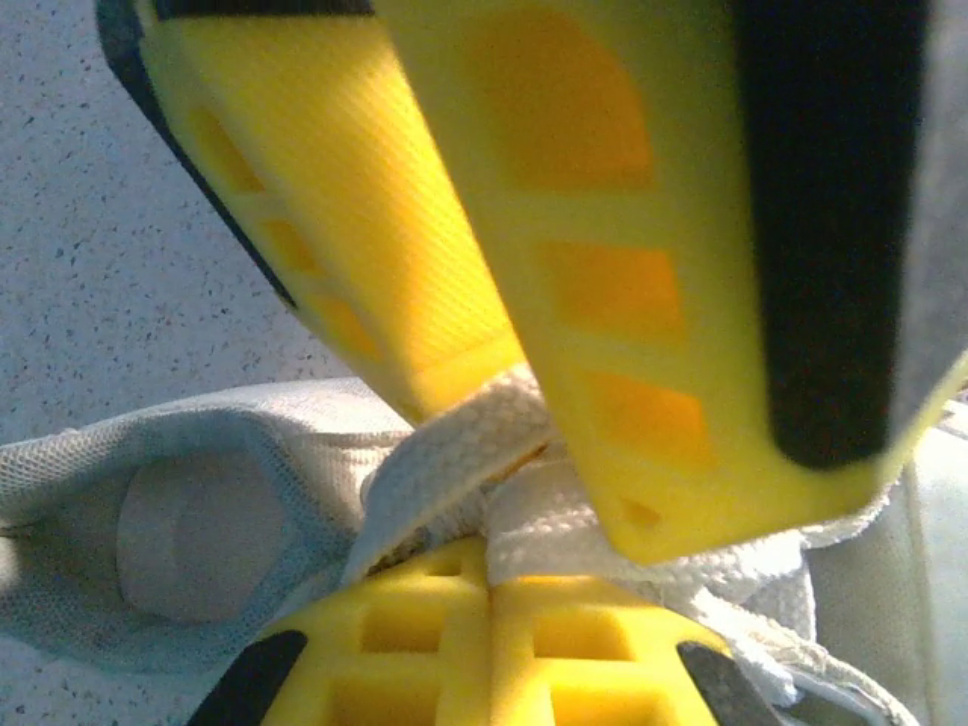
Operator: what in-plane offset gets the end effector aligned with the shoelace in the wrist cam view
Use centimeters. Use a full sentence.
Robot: To center the shoelace on the tool axis, the gripper moves 0.6cm to the left and 2.9cm up.
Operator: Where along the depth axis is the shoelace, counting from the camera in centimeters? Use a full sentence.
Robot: Seen from the camera, the shoelace lies at a depth of 6.8cm.
